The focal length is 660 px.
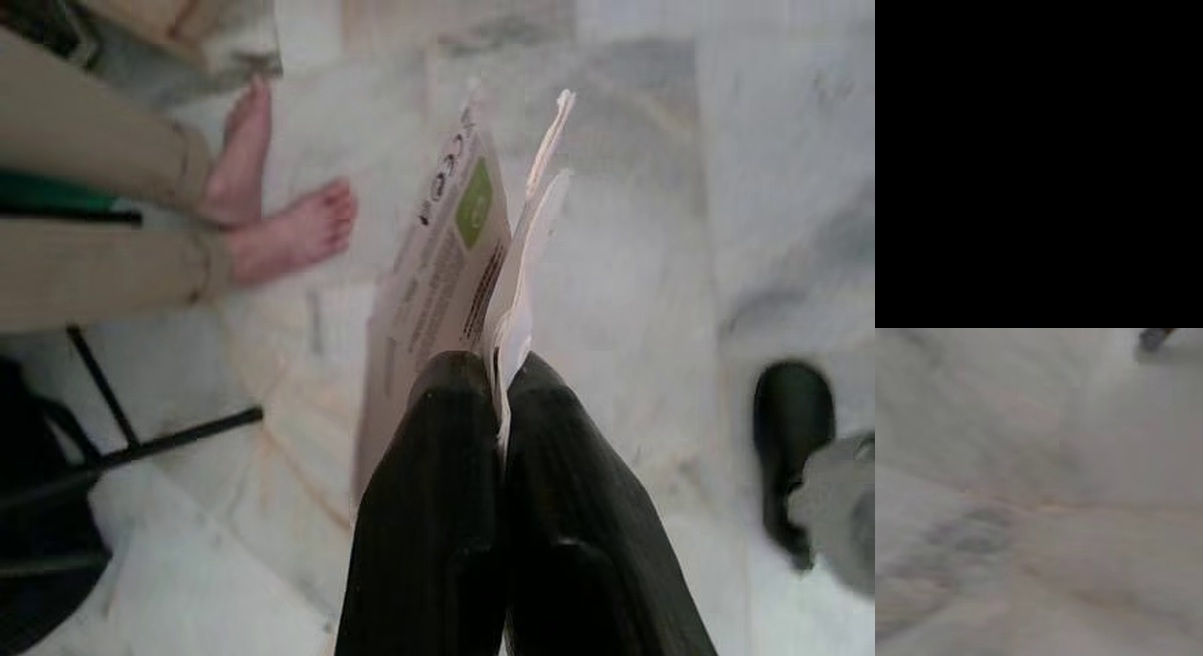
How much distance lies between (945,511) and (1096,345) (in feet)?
0.883

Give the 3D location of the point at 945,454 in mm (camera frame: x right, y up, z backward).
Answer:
(-108, 42, -732)

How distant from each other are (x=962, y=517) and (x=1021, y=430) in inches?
4.76

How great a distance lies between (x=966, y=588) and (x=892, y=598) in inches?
3.19

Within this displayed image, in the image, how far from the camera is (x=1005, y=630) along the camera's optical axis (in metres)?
0.673

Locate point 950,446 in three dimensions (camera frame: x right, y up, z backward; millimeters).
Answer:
(-103, 51, -735)

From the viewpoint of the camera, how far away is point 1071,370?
2.548ft

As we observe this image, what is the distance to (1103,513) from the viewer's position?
2.366 ft

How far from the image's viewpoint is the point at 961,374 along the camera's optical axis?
2.520ft

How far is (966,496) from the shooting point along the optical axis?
717 millimetres

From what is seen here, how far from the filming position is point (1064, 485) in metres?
0.728

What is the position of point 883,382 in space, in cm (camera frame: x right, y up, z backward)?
(-18.5, 13.0, -76.5)

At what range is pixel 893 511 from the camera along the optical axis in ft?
2.325

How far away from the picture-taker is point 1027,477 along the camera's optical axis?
728mm

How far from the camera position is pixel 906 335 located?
78.9 cm
